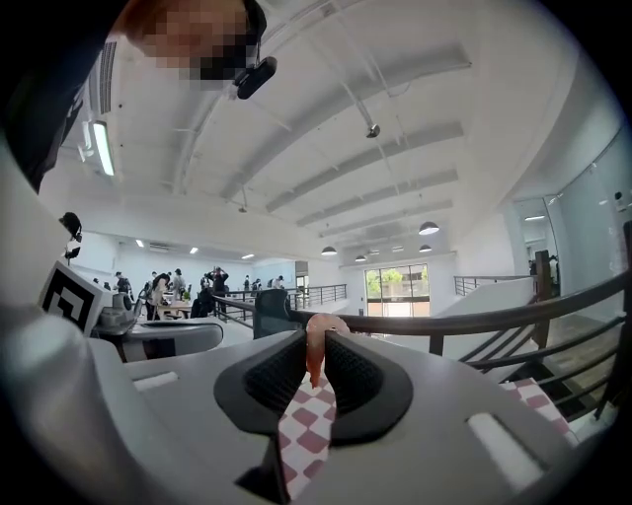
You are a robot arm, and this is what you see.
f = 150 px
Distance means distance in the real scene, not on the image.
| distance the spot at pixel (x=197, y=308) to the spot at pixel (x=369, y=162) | 4.10 metres. |
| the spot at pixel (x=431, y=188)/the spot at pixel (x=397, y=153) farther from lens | The spot at pixel (x=431, y=188). |
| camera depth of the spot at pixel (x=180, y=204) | 2.97 metres. |
